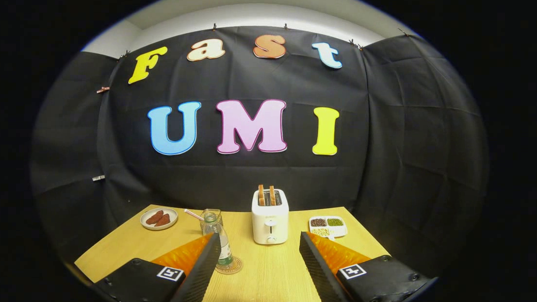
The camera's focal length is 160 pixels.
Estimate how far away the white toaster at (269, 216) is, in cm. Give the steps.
Actual size ≈ 11.5 cm
Opposite edges: (252, 216), (288, 216)
Size in pixels = 288 − 252 = 36 px
Depth = focal length × actual size ÷ size in pixels = 160 × 11.5 ÷ 36 = 51.1 cm
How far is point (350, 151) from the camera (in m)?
0.854
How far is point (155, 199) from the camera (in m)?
0.879
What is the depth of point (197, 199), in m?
0.850
